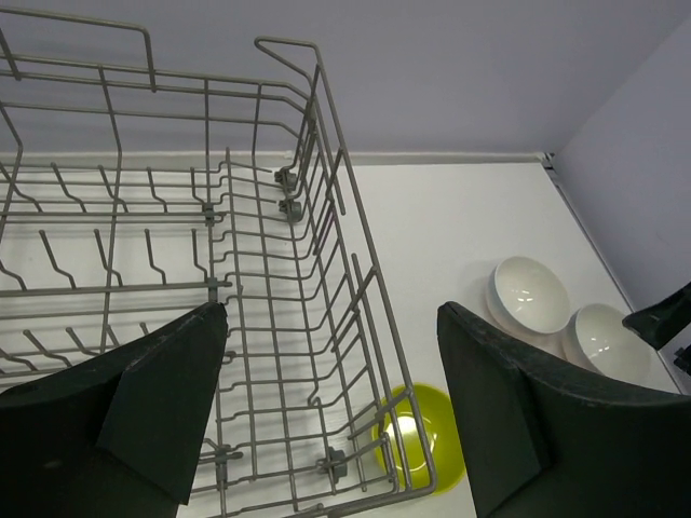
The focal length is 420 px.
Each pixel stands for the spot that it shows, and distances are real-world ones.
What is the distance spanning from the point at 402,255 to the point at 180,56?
377 millimetres

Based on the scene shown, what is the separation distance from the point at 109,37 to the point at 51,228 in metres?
0.217

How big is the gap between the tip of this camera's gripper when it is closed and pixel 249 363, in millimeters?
339

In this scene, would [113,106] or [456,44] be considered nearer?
[113,106]

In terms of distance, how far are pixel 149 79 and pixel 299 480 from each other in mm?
456

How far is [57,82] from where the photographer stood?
455mm

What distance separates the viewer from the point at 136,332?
445 millimetres

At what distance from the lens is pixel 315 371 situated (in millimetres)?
470

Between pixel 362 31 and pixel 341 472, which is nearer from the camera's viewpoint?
pixel 341 472

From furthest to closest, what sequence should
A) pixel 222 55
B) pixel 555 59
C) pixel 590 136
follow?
1. pixel 590 136
2. pixel 555 59
3. pixel 222 55

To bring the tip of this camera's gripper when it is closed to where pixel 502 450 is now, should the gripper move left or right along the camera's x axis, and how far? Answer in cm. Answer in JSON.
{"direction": "right", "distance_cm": 3.9}

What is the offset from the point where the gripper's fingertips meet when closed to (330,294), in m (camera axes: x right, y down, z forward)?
(-0.017, 0.021, 0.399)

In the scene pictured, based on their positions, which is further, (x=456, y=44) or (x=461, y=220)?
(x=461, y=220)

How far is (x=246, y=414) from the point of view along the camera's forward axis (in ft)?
1.415

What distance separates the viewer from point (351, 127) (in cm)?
65.0

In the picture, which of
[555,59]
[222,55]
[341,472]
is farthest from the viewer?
[555,59]

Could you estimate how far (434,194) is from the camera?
699 mm

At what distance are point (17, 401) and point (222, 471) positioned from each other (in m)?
0.369

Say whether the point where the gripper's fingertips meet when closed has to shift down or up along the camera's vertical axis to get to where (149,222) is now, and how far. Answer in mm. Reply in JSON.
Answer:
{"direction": "up", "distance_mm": 67}

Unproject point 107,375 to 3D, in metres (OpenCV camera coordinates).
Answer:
(-0.048, 0.022, 0.083)

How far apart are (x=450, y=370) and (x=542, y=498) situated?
61 mm

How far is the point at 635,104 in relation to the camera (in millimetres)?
708

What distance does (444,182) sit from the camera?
0.722 meters

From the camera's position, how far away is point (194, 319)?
0.404 feet

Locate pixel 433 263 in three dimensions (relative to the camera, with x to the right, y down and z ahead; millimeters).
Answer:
(125, -2, 625)

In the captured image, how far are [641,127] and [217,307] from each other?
81.2 centimetres

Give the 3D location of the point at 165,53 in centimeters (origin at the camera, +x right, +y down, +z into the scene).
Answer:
(-20.5, -23.7, 46.9)
